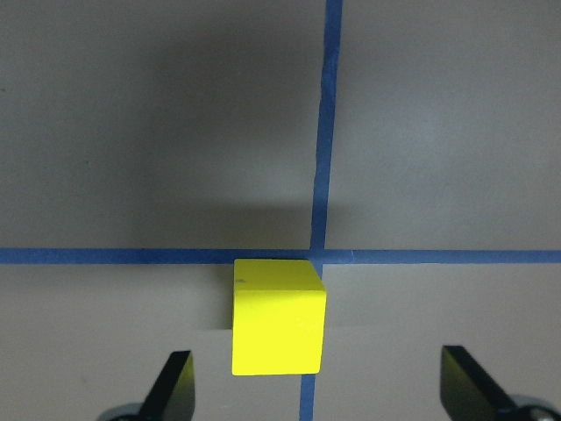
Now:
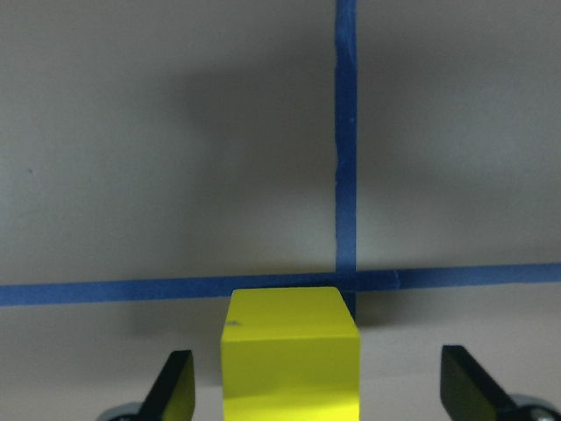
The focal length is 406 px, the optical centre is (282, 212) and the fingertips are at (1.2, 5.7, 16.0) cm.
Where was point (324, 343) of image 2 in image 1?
[304, 296]
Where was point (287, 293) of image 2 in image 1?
[275, 262]
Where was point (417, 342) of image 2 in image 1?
[364, 302]
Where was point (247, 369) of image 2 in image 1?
[251, 312]
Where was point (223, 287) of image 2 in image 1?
[227, 256]
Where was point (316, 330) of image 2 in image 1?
[299, 288]
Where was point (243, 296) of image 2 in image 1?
[243, 263]
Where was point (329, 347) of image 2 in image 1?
[307, 299]
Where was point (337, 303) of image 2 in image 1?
[312, 271]
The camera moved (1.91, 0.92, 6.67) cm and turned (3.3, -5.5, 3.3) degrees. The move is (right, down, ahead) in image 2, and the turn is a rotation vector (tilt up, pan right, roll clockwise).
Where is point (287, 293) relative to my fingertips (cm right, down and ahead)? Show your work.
In image 1: (275, 262)
Lens distortion: small
Without the rotation = (275, 262) rotated by (-3.3, 5.5, -3.3) degrees = (318, 285)
Shift in x = 318 - 287 = 31 px
Pixels from centre = 318 - 282 = 36 px
Depth = (focal length · move right - pixels from centre · move ahead) / shift = (406 · 1.91 - 36 · 6.67) / 31 = (775.46 - 240.12) / 31 = 535.34 / 31 = 17.3 cm
Right of the camera = (x - centre x) · depth / focal length = (287 - 282) · 17.3 / 406 = 0.2 cm
Down from the camera = (y - centre y) · depth / focal length = (293 - 212) · 17.3 / 406 = 3.5 cm
From the fingertips = (right, down, depth) - fingertips = (0.2, 3.5, 17.3) - (1.2, 5.7, 16.0) = (-1.0, -2.2, 1.3) cm
Would closing now pinch that exact spot? no
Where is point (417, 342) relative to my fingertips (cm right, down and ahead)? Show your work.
In image 1: (364, 302)
Lens distortion: small
Without the rotation = (364, 302) rotated by (-3.3, 5.5, -3.3) degrees = (413, 323)
Shift in y = 323 - 342 = -19 px
Pixels from centre = 323 - 212 = 111 px
Depth = (focal length · move down - pixels from centre · move ahead) / shift = (406 · 0.92 - 111 · 6.67) / (-19) = (373.52 - 740.37) / (-19) = -366.85 / (-19) = 19.3 cm
Right of the camera = (x - centre x) · depth / focal length = (417 - 282) · 19.3 / 406 = 6.4 cm
Down from the camera = (y - centre y) · depth / focal length = (342 - 212) · 19.3 / 406 = 6.2 cm
From the fingertips = (right, down, depth) - fingertips = (6.4, 6.2, 19.3) - (1.2, 5.7, 16.0) = (5.2, 0.5, 3.3) cm
Would closing now pinch that exact spot? no
